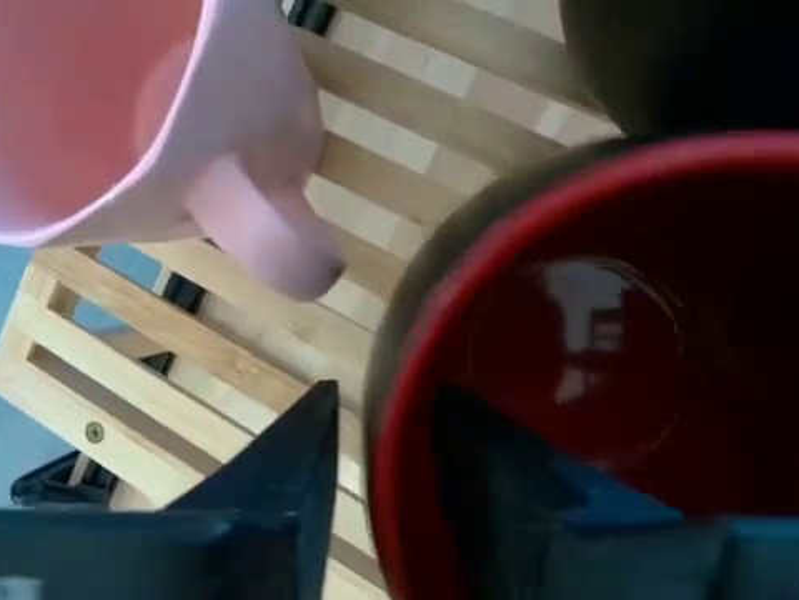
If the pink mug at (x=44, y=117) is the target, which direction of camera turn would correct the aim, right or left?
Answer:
Left
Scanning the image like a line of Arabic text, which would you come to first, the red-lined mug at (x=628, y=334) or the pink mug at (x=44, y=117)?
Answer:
The red-lined mug
